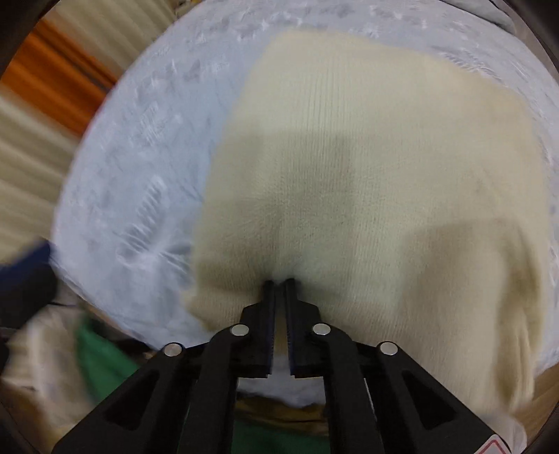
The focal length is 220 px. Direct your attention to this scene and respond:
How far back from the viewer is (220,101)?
0.743ft

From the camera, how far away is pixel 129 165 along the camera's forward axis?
25.5cm

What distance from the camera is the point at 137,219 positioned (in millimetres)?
222

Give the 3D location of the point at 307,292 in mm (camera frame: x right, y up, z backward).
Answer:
(16, -32, -122)

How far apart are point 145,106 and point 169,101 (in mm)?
80

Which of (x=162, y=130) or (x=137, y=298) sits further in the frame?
(x=162, y=130)

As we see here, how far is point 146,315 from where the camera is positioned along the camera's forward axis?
0.194 meters

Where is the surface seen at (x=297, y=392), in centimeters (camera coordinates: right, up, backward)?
(1.4, -12.7, -14.3)

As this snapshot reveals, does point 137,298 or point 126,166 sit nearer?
point 137,298

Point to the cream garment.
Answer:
[365,157]

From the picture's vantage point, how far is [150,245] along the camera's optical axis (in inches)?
8.16

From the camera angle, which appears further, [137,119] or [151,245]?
[137,119]

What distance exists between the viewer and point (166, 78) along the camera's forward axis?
11.70 inches

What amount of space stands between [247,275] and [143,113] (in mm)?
364

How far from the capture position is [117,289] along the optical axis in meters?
0.215

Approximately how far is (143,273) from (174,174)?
116 millimetres

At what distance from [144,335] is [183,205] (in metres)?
0.158

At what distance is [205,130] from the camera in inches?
8.63
